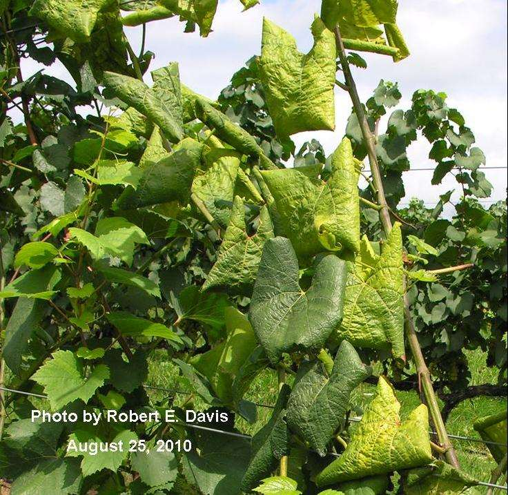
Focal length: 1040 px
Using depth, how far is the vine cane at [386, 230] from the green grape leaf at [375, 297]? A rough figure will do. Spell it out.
One hundred twenty-seven millimetres.
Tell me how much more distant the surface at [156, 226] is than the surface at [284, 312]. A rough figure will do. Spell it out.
Two hundred seventy-nine millimetres.
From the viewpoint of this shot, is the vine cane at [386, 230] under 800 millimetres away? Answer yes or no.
No.
